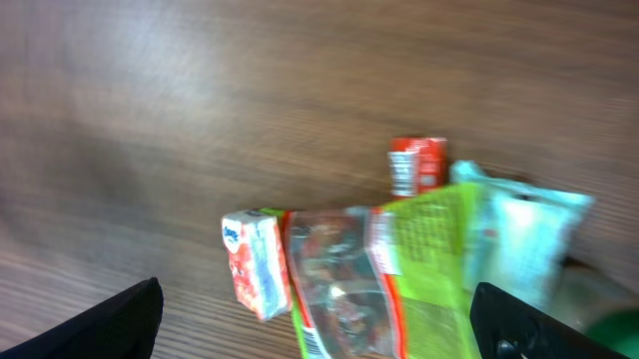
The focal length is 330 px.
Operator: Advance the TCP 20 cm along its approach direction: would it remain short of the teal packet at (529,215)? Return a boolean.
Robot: False
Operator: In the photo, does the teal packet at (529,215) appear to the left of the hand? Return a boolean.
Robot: False
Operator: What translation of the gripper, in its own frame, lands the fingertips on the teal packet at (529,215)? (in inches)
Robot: 5.3 in to the right; 1.4 in down; 4.2 in forward.
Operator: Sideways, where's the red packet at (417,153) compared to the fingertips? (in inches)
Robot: 2.9 in to the right.
